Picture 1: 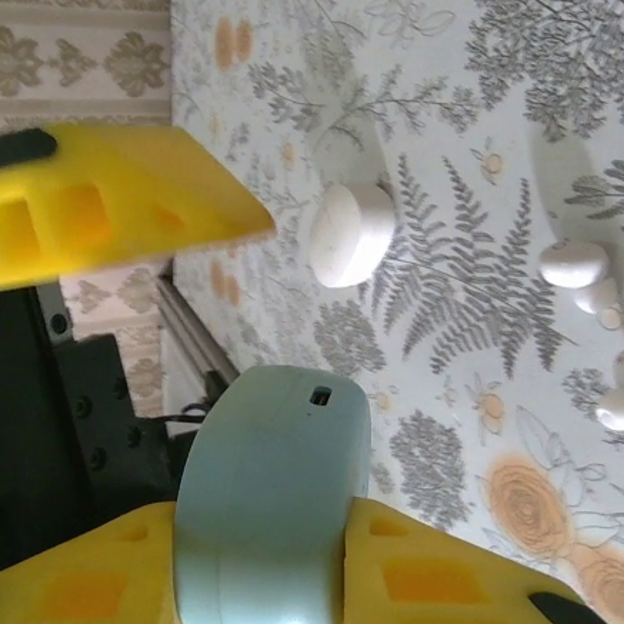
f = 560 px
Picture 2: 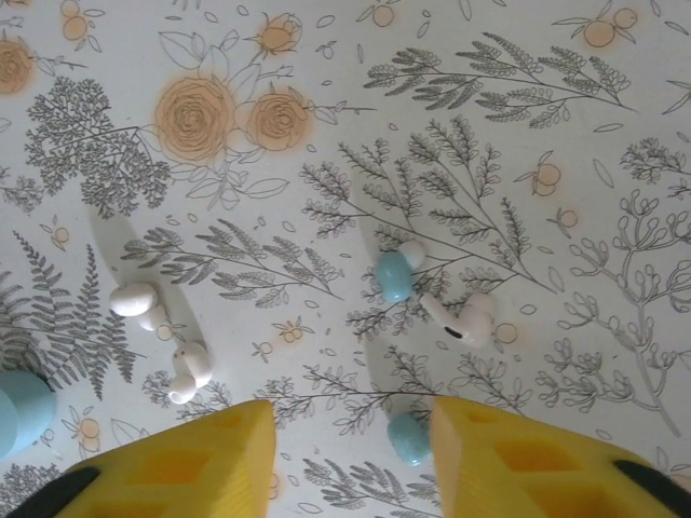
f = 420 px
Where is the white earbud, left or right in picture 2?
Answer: Left.
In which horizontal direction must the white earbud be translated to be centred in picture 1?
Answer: Left.
